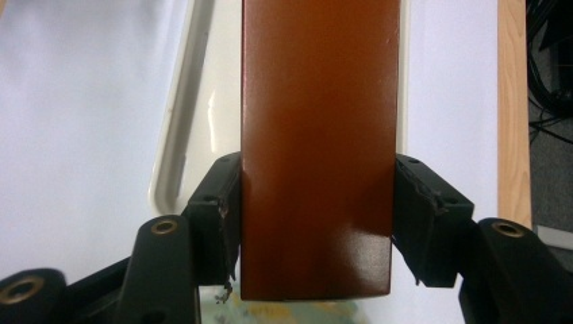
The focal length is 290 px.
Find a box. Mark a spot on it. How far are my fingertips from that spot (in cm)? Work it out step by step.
Where the fingertips would meet: pixel (309, 178), depth ≈ 11.2 cm
Box: pixel (318, 135), depth ≈ 7.9 cm
Forward = object depth - fingertip depth = 7.9 - 11.2 = -3.3 cm
Right of the fingertips ≈ 0.0 cm
Down from the fingertips ≈ -1.4 cm
Straight-line distance = √(forward² + right² + down²) = √((-3.3)² + 0.0² + (-1.4)²) = 3.6 cm
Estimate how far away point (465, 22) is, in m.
0.356
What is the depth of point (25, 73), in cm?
22.8
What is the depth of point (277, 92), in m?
0.078
